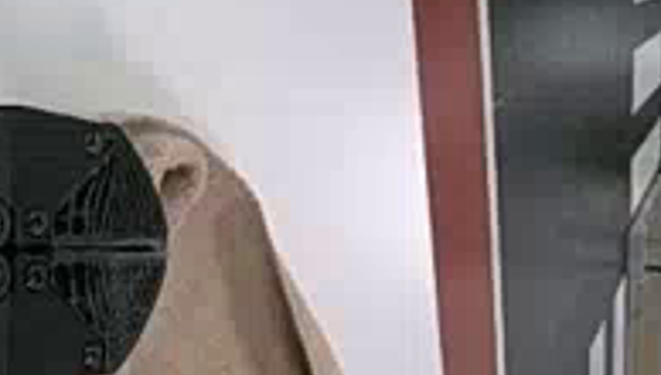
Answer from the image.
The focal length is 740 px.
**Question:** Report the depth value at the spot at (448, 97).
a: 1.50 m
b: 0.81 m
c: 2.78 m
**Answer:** c

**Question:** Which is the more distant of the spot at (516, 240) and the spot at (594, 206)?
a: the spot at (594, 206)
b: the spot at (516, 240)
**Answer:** a

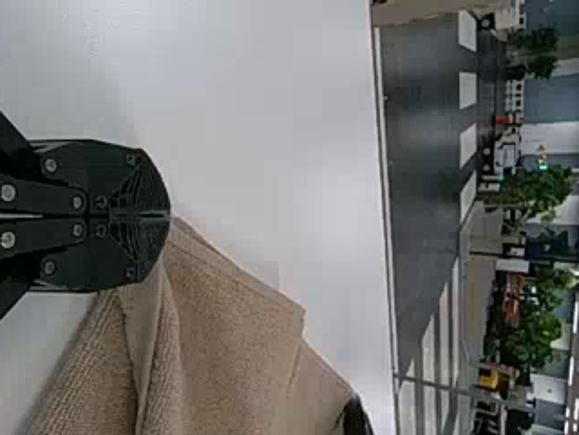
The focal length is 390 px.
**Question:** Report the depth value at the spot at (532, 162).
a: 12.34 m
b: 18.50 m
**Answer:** a

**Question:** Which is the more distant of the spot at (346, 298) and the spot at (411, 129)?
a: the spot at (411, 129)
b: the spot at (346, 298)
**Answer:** a

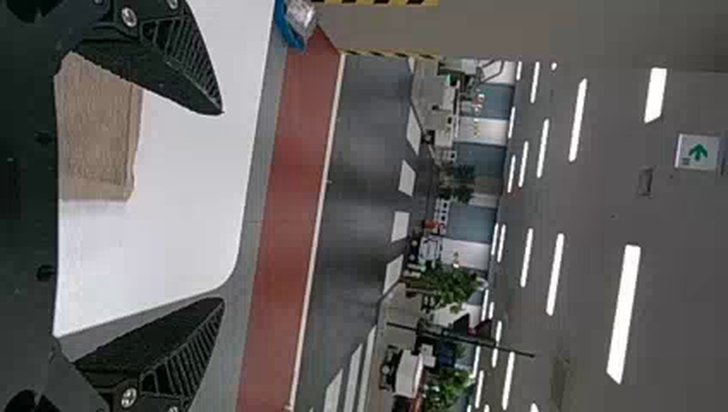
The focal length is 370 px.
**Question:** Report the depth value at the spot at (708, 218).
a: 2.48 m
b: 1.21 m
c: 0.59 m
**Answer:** a

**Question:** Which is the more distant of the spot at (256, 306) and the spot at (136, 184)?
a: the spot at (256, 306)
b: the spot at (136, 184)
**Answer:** a

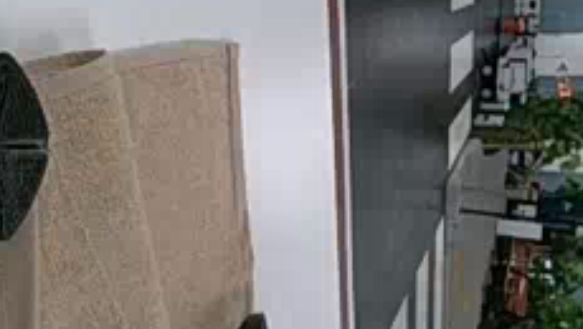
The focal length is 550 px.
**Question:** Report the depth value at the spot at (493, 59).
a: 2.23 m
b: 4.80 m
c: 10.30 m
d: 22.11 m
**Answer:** c

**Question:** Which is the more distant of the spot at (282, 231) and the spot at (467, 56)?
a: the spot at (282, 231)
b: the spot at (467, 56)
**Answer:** b

